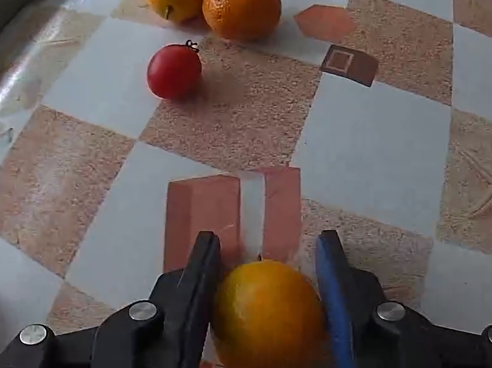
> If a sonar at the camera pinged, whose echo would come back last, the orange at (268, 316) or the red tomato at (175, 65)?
the red tomato
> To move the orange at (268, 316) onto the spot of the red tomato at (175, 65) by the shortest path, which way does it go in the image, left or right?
left
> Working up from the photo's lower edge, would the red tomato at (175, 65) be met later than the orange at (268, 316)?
yes
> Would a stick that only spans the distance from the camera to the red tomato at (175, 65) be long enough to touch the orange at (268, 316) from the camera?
yes
